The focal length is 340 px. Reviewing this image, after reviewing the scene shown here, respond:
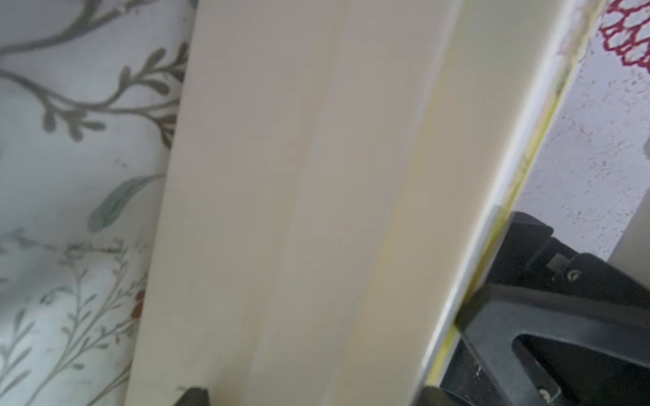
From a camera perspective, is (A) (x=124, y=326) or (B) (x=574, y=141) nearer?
(A) (x=124, y=326)

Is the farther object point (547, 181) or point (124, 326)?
point (547, 181)

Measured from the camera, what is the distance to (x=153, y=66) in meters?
0.098

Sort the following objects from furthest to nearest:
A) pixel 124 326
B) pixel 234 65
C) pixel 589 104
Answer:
pixel 589 104 → pixel 124 326 → pixel 234 65

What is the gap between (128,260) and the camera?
11.1 cm

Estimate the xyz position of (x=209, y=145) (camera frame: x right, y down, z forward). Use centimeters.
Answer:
(-3.2, -1.5, 9.2)

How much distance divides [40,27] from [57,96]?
14mm

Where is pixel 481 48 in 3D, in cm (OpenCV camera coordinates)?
(2.7, -2.5, 6.0)

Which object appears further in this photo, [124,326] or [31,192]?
[124,326]

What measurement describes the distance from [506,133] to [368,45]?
0.030 m

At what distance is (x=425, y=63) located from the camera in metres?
0.062

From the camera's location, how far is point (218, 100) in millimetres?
89

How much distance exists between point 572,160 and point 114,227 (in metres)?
0.561

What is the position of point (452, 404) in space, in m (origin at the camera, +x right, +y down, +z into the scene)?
(0.031, 0.046, 0.080)

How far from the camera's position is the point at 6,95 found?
0.239 ft

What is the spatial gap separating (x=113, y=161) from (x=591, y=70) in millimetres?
510

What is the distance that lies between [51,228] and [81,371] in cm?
5.2

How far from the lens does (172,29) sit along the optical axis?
0.099 metres

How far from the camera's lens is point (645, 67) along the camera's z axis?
15.03 inches

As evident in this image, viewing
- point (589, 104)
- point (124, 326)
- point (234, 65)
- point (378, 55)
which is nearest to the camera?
point (378, 55)

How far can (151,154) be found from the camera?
0.106m

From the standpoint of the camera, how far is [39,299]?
9.2cm

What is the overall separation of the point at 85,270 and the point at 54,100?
1.86 inches
